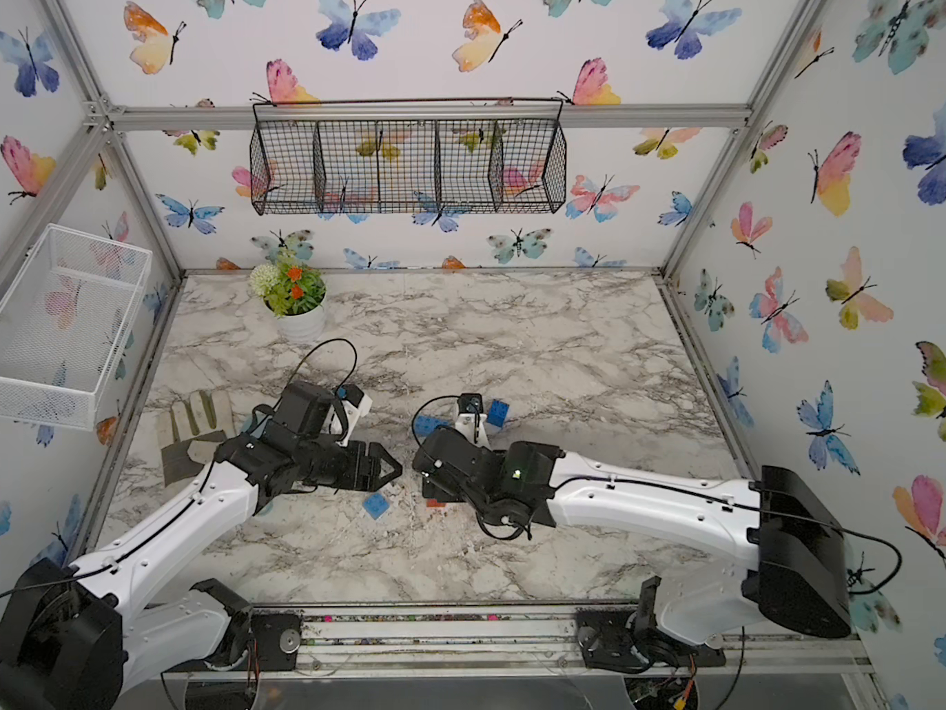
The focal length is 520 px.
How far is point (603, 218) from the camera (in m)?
1.160
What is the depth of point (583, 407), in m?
1.005
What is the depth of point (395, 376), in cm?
104.8
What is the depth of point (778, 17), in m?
0.841
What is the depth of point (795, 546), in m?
0.414
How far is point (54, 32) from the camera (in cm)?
82.3
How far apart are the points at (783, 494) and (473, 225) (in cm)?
84.1
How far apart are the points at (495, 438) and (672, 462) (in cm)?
32.0
